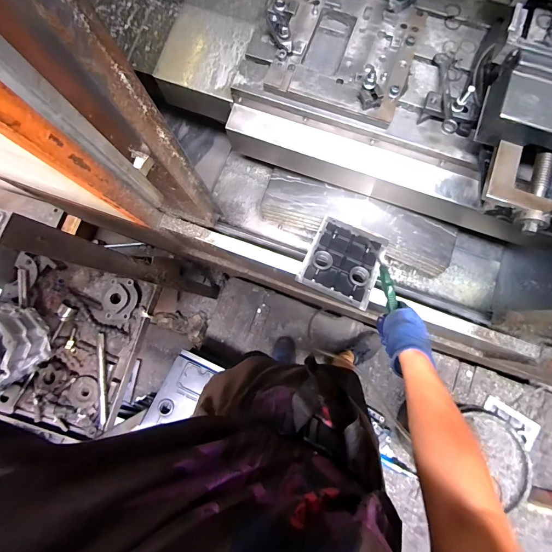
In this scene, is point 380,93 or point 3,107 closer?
point 3,107

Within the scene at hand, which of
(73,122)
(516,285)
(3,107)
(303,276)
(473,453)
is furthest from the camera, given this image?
(516,285)

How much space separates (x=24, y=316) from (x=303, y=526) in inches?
34.85

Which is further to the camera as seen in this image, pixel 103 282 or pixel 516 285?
pixel 516 285

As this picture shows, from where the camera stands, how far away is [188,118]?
1.279m

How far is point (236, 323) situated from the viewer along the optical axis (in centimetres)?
136.2

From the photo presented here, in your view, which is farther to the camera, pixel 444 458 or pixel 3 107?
pixel 3 107

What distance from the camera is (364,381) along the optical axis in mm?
1257

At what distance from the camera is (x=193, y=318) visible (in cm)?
150.6

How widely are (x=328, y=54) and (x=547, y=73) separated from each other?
0.483 m

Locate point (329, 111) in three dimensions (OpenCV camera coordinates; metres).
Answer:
(0.137, -0.413, 0.774)

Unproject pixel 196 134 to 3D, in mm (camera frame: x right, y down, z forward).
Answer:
(-317, -569, 1256)

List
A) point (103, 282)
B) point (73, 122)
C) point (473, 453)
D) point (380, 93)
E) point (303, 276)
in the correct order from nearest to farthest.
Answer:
point (473, 453), point (73, 122), point (380, 93), point (303, 276), point (103, 282)

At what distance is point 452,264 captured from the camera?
3.612 ft

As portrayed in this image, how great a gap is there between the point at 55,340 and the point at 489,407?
1487 millimetres

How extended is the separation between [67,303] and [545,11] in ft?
4.528

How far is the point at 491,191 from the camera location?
2.011 ft

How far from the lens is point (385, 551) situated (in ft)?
0.795

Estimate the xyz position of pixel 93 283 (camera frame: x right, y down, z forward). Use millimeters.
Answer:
(-539, 22, 963)

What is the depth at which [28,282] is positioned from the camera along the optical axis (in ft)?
2.977

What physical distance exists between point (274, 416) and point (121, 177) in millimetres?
439

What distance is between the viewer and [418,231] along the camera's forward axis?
0.984 metres

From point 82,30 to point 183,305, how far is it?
1279 millimetres
